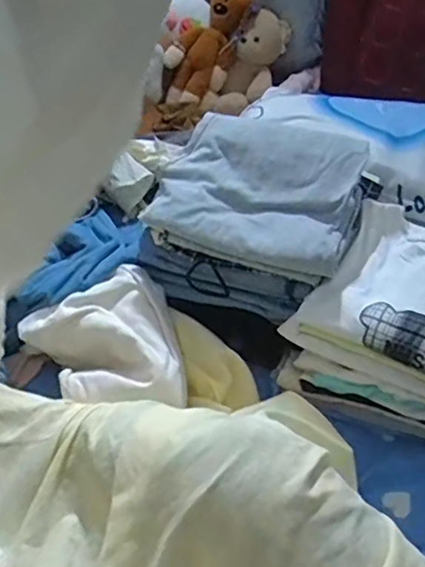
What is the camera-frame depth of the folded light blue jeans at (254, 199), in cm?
75.3
